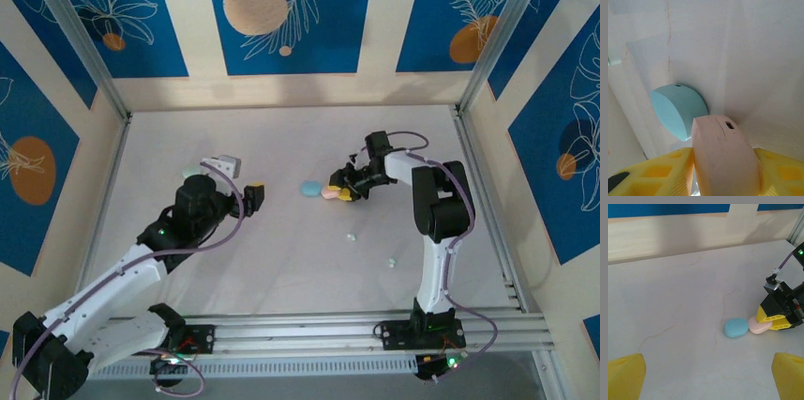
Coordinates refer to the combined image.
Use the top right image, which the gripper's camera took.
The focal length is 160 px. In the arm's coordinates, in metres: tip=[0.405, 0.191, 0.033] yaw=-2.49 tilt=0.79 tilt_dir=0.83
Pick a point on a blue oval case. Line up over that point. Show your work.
Blue oval case: at (678, 109)
Where the gripper would land: (723, 155)
Offset right in the image: about -0.040 m
Offset up in the image: about 0.014 m
Image right, in the arm's axes = (cos(yaw), sin(yaw)) = (cos(-2.49), sin(-2.49)) = (-0.795, -0.606)
Image up, in the arm's axes = (-sin(yaw), cos(yaw)) = (0.606, -0.795)
Move = offset right * image right + offset up * image up = -0.040 * (-0.795, -0.606) + 0.014 * (0.606, -0.795) = (0.040, 0.013) m
Goal = tip + move = (0.405, 0.191) + (0.040, 0.013) = (0.445, 0.204) m
Length of the move = sqrt(0.040^2 + 0.013^2) = 0.042 m
Lined up already (within 0.02 m)? 0.042 >= 0.02, so no
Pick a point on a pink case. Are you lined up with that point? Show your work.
Pink case: at (724, 159)
Where the gripper would land: (723, 155)
Offset right in the image: about 0.012 m
Offset up in the image: about 0.022 m, after correcting for the viewing angle (in raw pixels, the point is below the landing spot)
Image right, in the arm's axes = (cos(yaw), sin(yaw)) = (cos(-2.49), sin(-2.49)) = (-0.795, -0.606)
Image up, in the arm's axes = (-sin(yaw), cos(yaw)) = (0.606, -0.795)
Move = offset right * image right + offset up * image up = 0.012 * (-0.795, -0.606) + 0.022 * (0.606, -0.795) = (0.004, -0.025) m
Goal = tip + move = (0.405, 0.191) + (0.004, -0.025) = (0.409, 0.166) m
Length of the move = sqrt(0.004^2 + (-0.025)^2) = 0.025 m
Lined up (within 0.02 m)? 0.025 >= 0.02, so no
